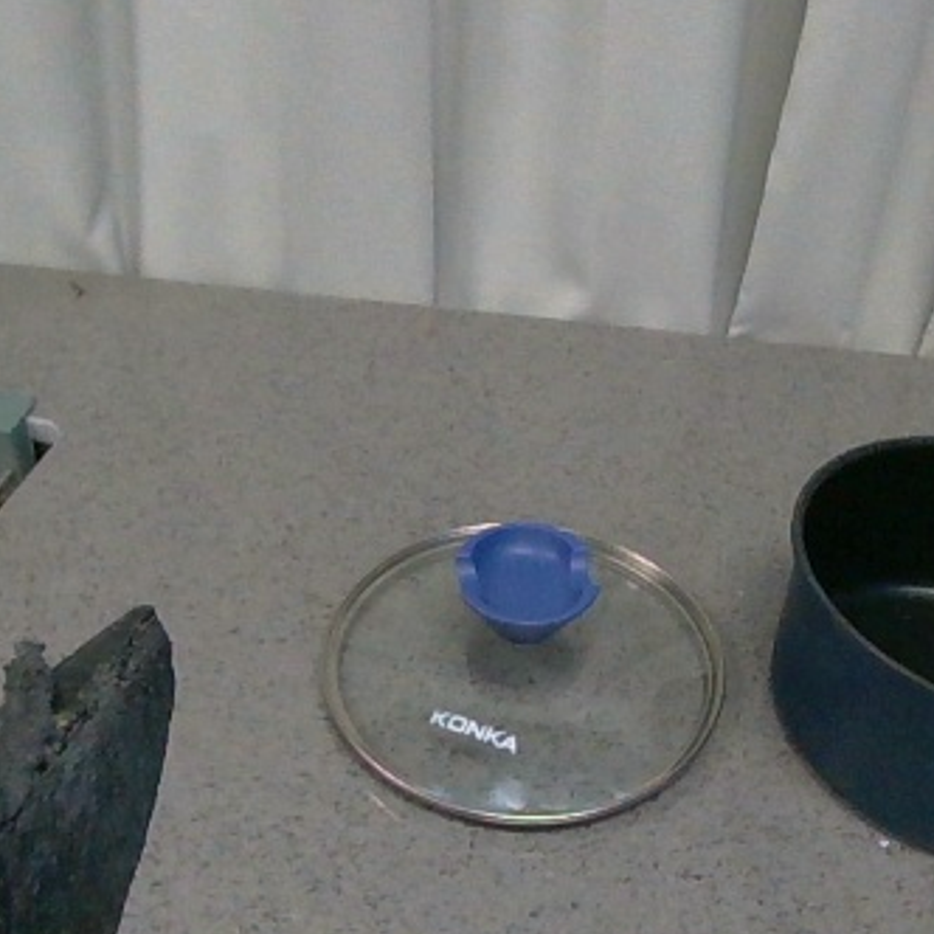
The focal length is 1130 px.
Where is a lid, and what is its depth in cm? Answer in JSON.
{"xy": [564, 724], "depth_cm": 45.4}
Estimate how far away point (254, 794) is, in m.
0.417
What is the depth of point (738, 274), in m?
0.721
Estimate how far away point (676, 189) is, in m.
0.685
